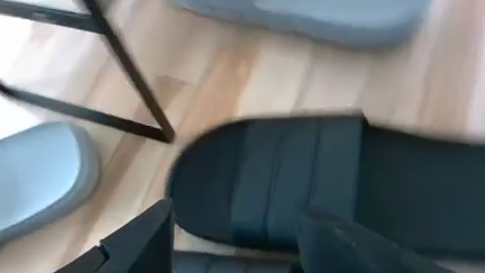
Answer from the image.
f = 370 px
**Question:** If this image is rotated 90 degrees clockwise, would the black slide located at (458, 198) end up above or below the gripper?
**Answer:** Below

**Question:** Which way should the camera pan to bring the black slide to the middle of the frame: left or right?
**Answer:** Right

